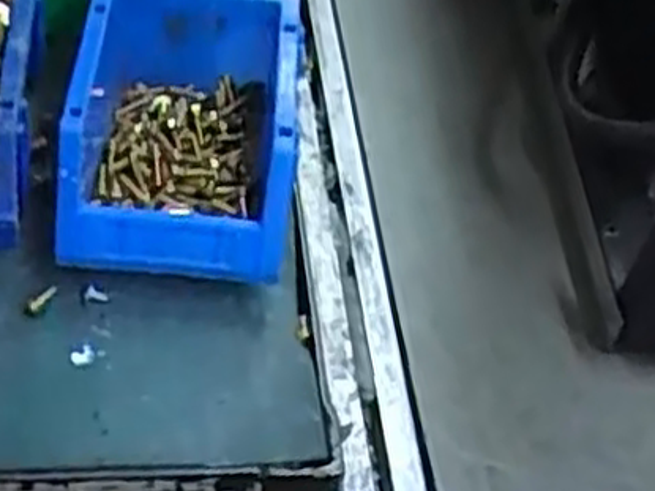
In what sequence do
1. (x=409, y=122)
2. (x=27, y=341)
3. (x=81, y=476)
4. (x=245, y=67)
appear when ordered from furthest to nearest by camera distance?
(x=409, y=122) → (x=245, y=67) → (x=27, y=341) → (x=81, y=476)

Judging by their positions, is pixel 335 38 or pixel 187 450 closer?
pixel 187 450

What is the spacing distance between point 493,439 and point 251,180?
17.3 cm

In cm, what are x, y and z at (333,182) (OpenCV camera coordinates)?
(0.4, -3.7, 62.4)

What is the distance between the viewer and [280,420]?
1.572 feet

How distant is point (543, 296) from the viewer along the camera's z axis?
0.581 metres

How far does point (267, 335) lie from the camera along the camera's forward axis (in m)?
0.513

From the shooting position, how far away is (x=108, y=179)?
53.1 cm

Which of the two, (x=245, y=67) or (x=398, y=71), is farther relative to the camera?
(x=398, y=71)

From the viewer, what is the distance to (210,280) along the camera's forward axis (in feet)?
1.683

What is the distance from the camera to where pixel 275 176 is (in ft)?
1.653

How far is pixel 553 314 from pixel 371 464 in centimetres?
13.9

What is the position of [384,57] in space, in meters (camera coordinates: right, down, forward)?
(0.040, -0.132, 0.750)

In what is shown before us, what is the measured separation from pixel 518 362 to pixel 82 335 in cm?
22.1

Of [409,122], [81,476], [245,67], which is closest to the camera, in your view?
[81,476]

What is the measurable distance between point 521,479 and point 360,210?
0.579 ft

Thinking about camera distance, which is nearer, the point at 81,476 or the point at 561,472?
the point at 81,476

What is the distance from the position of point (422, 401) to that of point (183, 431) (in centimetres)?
12.0

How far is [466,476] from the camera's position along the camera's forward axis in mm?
500

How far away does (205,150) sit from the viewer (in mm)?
563

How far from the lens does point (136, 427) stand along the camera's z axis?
471 mm

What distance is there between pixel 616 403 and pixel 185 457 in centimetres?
22.1

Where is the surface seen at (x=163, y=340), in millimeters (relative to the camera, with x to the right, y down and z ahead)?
(-79, 45, 504)
